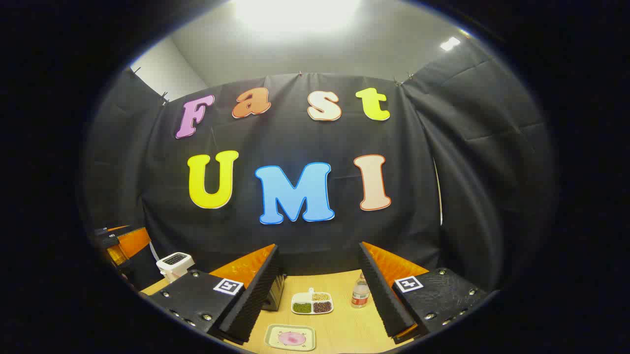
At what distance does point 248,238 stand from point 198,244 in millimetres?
341

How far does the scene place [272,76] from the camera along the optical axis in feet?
2.715

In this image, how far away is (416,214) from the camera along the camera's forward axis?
0.739 metres

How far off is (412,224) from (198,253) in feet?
4.076

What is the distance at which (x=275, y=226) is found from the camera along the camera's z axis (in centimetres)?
70.0

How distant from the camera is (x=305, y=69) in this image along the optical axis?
1038 millimetres

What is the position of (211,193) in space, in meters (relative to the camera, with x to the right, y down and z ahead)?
(-0.538, 0.078, 0.681)

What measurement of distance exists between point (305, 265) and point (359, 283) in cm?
36.6

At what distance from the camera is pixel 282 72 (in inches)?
40.12

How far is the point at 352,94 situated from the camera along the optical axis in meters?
0.852

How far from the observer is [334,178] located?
0.747 meters

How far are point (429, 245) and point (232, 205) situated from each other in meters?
1.151

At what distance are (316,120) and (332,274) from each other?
0.928m

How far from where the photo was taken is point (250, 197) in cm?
70.6

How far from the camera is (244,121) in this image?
75.0 centimetres

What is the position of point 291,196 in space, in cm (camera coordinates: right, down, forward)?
(-11.3, 8.3, 71.8)

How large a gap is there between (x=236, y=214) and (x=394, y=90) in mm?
1381

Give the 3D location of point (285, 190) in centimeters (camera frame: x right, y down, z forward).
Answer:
(-14.3, 5.0, 71.9)
